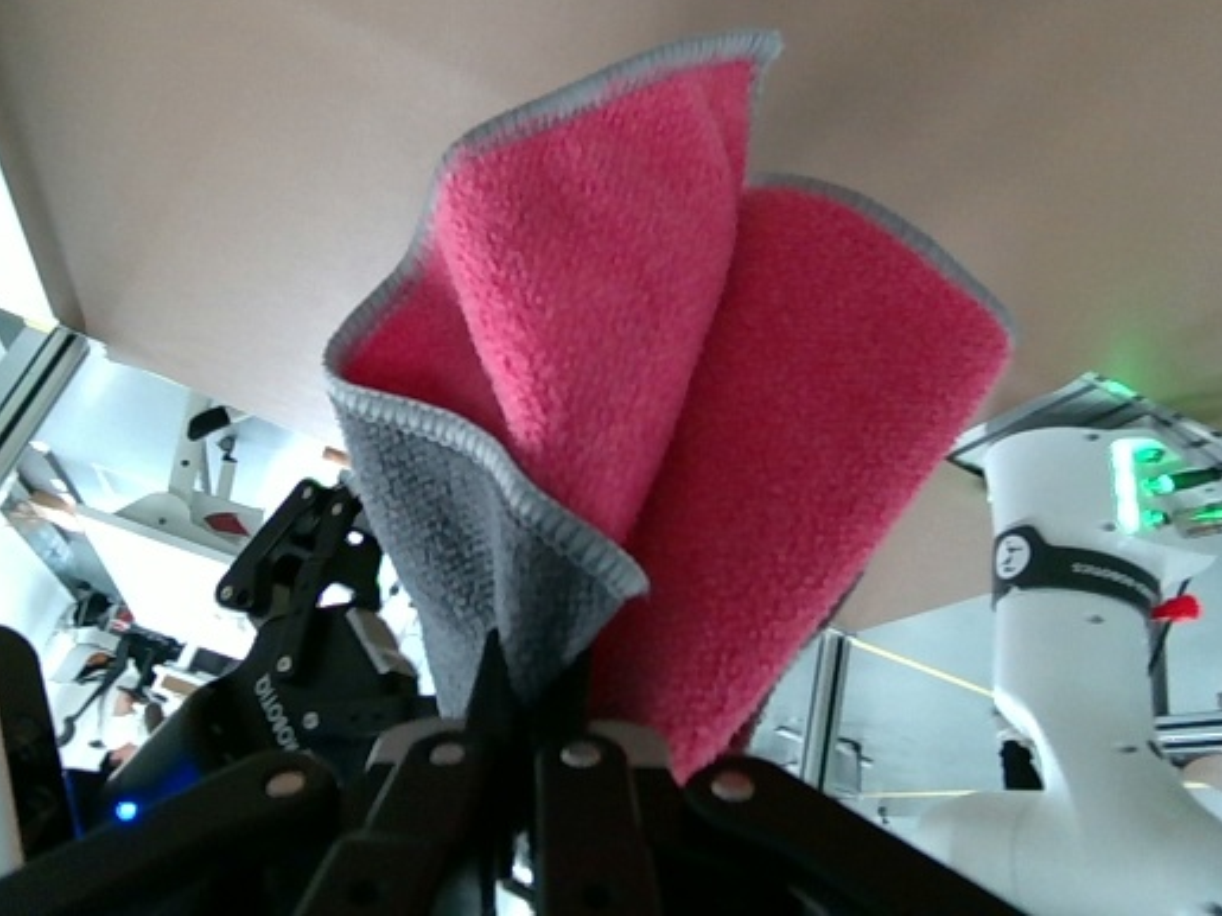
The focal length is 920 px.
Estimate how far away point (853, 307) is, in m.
0.194
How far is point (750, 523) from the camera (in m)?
0.176
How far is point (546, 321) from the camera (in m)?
0.168
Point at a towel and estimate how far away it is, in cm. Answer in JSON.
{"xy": [648, 392], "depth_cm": 17.2}
